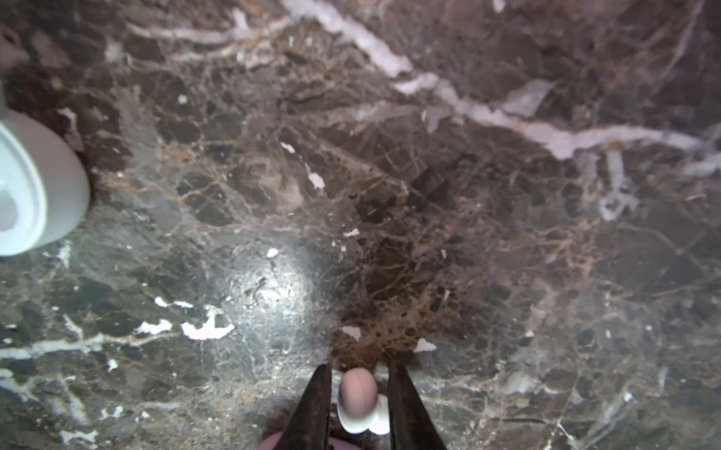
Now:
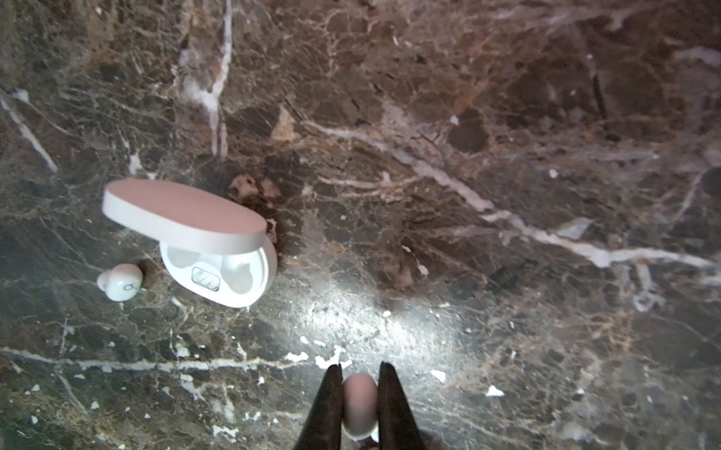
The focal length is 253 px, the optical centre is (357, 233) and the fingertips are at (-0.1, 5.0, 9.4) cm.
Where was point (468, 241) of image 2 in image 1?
[378, 129]
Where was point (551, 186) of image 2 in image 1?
[495, 26]
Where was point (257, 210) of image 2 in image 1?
[36, 95]
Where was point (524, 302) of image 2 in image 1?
[459, 220]
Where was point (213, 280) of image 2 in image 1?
out of view
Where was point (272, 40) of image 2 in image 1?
out of view
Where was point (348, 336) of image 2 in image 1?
[222, 290]
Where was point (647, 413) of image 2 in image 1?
[604, 352]
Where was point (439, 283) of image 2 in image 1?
[341, 200]
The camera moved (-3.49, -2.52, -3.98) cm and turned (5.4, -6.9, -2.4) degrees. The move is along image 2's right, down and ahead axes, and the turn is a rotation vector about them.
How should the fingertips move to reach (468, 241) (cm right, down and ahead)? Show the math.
Match in image 1: (378, 129)
Lens distortion: small
Without the rotation = (378, 129) rotated by (-5.4, 6.9, 2.4) degrees = (412, 156)
Disparity in y = 156 - 241 = -85 px
Pixels from centre = 156 - 233 = -77 px
Depth = (focal length × move down - pixels from centre × move ahead) / disparity = (253 × (-2.52) - (-77) × (-3.98)) / (-85) = (-637.56 - 306.46) / (-85) = -944.02 / (-85) = 11.1 cm
Right of the camera = (x - centre x) × depth / focal length = (468 - 357) × 11.1 / 253 = 4.9 cm
Down from the camera = (y - centre y) × depth / focal length = (241 - 233) × 11.1 / 253 = 0.4 cm
From the fingertips = (right, down, depth) - fingertips = (4.9, 0.4, 11.1) - (-0.1, 5.0, 9.4) = (5.0, -4.6, 1.7) cm
Between the fingers? no
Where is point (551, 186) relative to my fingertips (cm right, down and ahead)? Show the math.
Match in image 1: (495, 26)
Lens distortion: small
Without the rotation = (495, 26) rotated by (-5.4, 6.9, 2.4) degrees = (534, 56)
Disparity in y = 56 - 186 = -130 px
Pixels from centre = 56 - 233 = -177 px
Depth = (focal length × move down - pixels from centre × move ahead) / disparity = (253 × (-2.52) - (-177) × (-3.98)) / (-130) = (-637.56 - 704.46) / (-130) = -1342.02 / (-130) = 10.3 cm
Right of the camera = (x - centre x) × depth / focal length = (551 - 357) × 10.3 / 253 = 7.9 cm
Down from the camera = (y - centre y) × depth / focal length = (186 - 233) × 10.3 / 253 = -1.9 cm
From the fingertips = (right, down, depth) - fingertips = (7.9, -1.9, 10.3) - (-0.1, 5.0, 9.4) = (8.0, -6.9, 0.9) cm
Between the fingers? no
